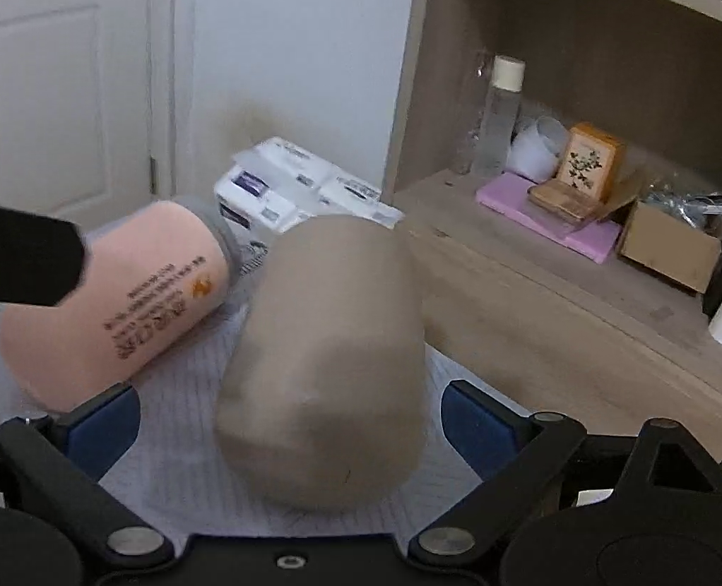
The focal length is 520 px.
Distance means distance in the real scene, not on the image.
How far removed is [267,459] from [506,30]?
66.5cm

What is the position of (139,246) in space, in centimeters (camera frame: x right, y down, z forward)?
(-9.6, -2.0, 21.5)

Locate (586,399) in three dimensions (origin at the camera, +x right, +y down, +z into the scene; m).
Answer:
(0.241, 0.112, 0.513)

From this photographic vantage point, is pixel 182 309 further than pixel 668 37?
No

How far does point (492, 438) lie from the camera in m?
0.109

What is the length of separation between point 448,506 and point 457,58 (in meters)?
0.521

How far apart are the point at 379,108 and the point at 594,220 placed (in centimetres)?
54.0

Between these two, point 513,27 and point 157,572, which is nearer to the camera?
point 157,572

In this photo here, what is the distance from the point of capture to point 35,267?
0.090 m

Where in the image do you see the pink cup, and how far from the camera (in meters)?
[126,311], 0.198 meters

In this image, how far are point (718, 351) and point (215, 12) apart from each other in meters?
1.223

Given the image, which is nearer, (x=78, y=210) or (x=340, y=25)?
(x=340, y=25)

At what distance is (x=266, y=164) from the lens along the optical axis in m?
0.854

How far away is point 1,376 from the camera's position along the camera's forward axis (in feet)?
0.681

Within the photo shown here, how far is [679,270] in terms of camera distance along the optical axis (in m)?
0.519

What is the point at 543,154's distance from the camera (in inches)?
25.59

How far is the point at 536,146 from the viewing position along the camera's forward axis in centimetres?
65.1

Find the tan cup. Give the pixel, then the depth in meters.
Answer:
[328,368], 0.164 meters

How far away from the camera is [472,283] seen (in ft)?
1.820
